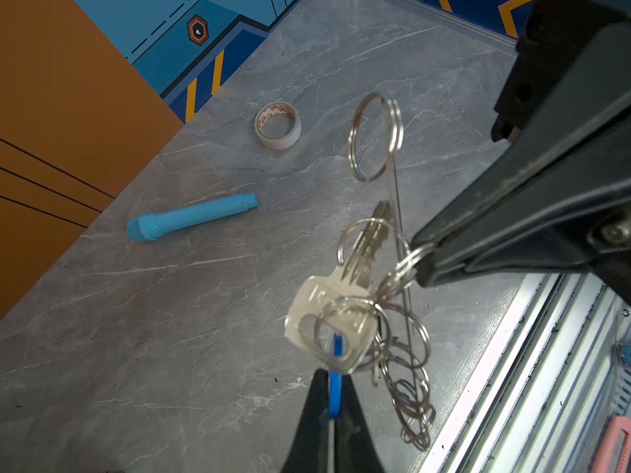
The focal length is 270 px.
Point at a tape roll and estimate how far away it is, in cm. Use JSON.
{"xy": [279, 107], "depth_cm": 55.2}
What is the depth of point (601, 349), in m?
0.378
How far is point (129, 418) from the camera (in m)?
0.421
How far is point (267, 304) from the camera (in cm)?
44.9
